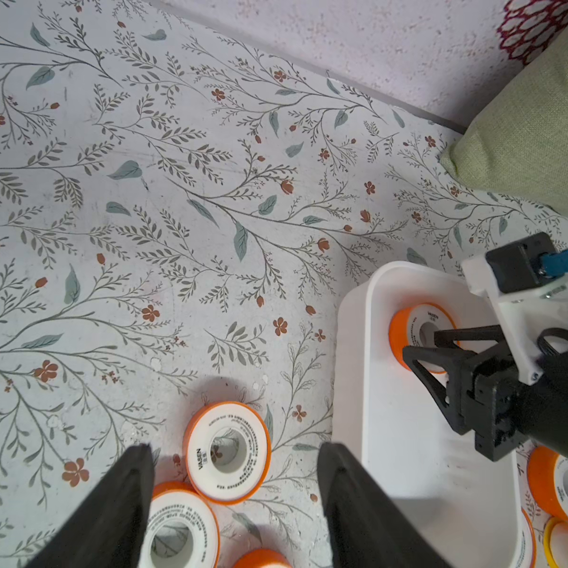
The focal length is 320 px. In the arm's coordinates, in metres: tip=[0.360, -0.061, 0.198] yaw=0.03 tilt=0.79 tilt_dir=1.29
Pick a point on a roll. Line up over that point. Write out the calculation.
Roll: pixel (226, 436)
Spot straight below the gripper: (178, 406)
Offset right in the image ≈ 0.039 m
Offset up in the image ≈ -0.022 m
Image right, in the arm's axes = (cos(yaw), sin(yaw)) = (cos(0.03), sin(0.03)) = (1.000, 0.030)
Image up, in the arm's axes = (-sin(yaw), cos(yaw)) = (-0.030, 1.000)
Move = offset right × image right + offset up × image up = 0.039 × (1.000, 0.030) + (-0.022) × (-0.030, 1.000) = (0.040, -0.021) m
Target = tip + move = (0.360, -0.061) + (0.040, -0.021) = (0.400, -0.082) m
Length of the move = √(0.040² + (-0.021)²) = 0.045 m
Lined up before the move (within 0.02 m)? 0.045 ≥ 0.02, so no
